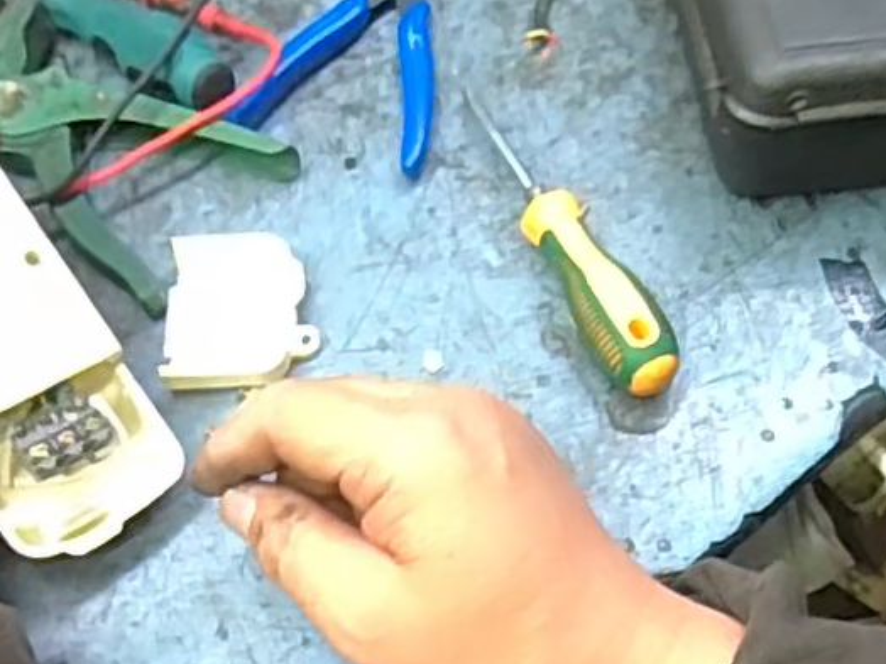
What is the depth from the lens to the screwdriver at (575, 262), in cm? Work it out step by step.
Opposite edges: (467, 92), (653, 398)
True size across the view ≈ 13.4 cm
Size in pixels = √((653 − 467)² + (398 − 92)²) = 358 px
Focal length ≈ 1080 px
Depth = focal length × true size ÷ size in pixels = 1080 × 13.4 ÷ 358 = 40.4 cm
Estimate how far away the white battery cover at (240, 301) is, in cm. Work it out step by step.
Opposite edges: (163, 342), (321, 342)
True size across the view ≈ 5.8 cm
Size in pixels = 321 − 163 = 158 px
Depth = focal length × true size ÷ size in pixels = 1080 × 5.8 ÷ 158 = 39.6 cm
